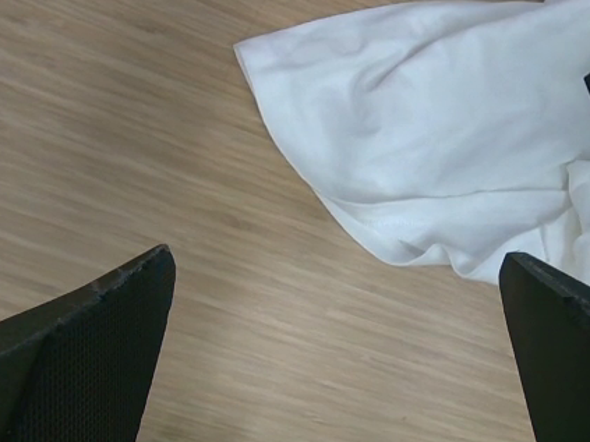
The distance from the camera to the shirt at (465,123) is 344 mm.
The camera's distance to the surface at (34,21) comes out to 326 mm.
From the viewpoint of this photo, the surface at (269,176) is 342 mm away.
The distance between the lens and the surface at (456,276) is 355 mm.
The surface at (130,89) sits 332 mm from the camera.
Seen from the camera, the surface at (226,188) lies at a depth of 341 mm.
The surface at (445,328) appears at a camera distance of 358 mm.
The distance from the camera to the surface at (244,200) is 342 mm.
